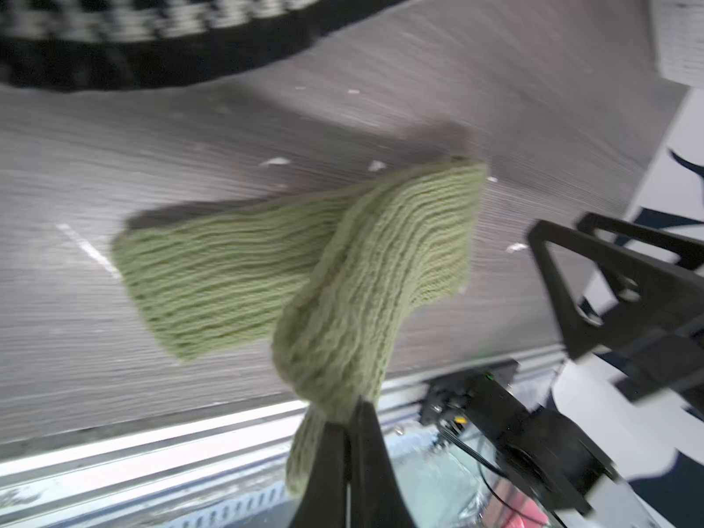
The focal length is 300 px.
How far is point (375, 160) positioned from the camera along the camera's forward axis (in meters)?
0.215

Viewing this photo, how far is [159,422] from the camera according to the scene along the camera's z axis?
0.208 meters

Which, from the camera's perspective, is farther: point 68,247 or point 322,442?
point 68,247

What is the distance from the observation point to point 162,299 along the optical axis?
6.69 inches

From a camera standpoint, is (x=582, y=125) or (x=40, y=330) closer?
(x=40, y=330)

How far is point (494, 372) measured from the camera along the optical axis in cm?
44.8

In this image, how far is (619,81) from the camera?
34.0 centimetres

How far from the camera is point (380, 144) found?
0.212 metres

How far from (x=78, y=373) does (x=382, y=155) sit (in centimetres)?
23.1

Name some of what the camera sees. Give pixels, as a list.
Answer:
- scarf [294, 270]

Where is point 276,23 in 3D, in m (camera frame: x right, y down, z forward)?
(-0.034, -0.102, 0.129)

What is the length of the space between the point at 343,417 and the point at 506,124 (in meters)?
0.284

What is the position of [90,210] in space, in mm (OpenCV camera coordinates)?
(-130, -25, 142)

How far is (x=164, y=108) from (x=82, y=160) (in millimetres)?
44

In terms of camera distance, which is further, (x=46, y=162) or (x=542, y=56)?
(x=542, y=56)

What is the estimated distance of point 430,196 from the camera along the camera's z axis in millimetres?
203

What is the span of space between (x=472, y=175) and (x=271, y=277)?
165 mm

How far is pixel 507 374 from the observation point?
47.9 cm
